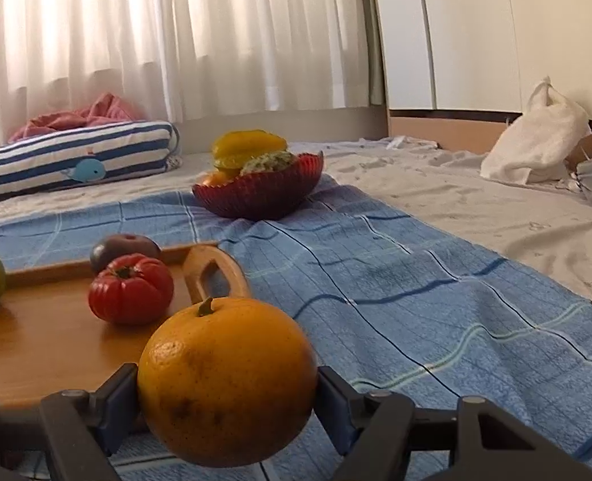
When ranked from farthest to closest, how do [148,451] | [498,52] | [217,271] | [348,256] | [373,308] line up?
[498,52]
[348,256]
[217,271]
[373,308]
[148,451]

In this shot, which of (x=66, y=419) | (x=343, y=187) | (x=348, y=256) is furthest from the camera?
(x=343, y=187)

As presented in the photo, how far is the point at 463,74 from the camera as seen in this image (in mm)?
1202

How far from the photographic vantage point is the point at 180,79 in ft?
5.347

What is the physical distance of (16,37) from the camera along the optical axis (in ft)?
4.452

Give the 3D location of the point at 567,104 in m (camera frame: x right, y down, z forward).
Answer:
(0.590, -0.294, 0.745)

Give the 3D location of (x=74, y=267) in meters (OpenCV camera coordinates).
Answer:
(-0.218, 0.025, 0.382)

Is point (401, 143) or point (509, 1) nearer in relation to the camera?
point (509, 1)

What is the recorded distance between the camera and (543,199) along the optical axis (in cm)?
62.2

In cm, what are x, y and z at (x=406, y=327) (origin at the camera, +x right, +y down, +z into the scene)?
(7.6, 5.8, 28.0)

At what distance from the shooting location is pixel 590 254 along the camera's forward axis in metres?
0.387

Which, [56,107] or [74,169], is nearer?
[74,169]

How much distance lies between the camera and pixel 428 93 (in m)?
1.390

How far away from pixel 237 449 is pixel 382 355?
0.514 ft

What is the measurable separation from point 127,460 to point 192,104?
1678 mm

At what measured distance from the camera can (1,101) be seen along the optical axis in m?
1.394

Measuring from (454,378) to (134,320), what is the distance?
20.8cm

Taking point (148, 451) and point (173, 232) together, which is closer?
point (148, 451)

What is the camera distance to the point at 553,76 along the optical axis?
0.881 metres

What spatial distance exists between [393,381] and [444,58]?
132.2cm

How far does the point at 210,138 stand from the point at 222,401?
172.0cm

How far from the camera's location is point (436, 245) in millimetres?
439

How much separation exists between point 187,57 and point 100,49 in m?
0.375
